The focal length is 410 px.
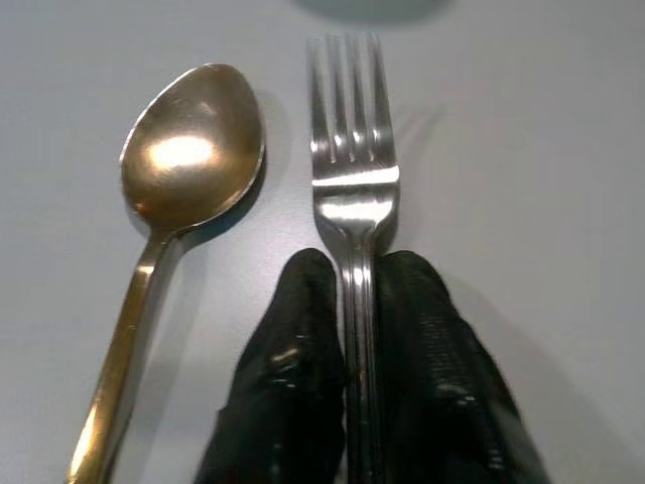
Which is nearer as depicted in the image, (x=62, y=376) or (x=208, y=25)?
(x=62, y=376)

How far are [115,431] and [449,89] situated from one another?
13.3 centimetres

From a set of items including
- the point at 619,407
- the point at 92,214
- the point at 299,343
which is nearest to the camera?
the point at 299,343

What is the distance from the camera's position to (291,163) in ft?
0.400

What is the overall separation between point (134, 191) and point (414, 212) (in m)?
0.078

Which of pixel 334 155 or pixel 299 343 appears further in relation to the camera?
pixel 334 155

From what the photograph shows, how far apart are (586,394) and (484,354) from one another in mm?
47

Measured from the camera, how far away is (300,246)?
0.112 meters

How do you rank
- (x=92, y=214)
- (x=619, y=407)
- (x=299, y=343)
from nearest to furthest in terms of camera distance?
(x=299, y=343) < (x=619, y=407) < (x=92, y=214)

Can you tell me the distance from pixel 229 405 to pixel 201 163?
7.4 centimetres

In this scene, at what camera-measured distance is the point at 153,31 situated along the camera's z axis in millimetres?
153

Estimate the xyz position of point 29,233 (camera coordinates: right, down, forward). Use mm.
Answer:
(-85, -2, 119)

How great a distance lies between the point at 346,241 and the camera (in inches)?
4.02

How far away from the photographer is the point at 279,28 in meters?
0.153

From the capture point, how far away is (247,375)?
0.212ft

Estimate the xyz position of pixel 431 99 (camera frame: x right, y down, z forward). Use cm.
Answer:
(3.6, -4.5, 13.1)

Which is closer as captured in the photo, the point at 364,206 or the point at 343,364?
the point at 343,364

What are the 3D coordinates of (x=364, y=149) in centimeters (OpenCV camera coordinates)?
(1.2, -2.5, 11.5)

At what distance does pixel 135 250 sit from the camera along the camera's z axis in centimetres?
11.8

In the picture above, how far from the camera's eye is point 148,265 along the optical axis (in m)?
0.105

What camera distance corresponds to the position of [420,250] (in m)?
0.111

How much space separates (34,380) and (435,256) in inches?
4.18
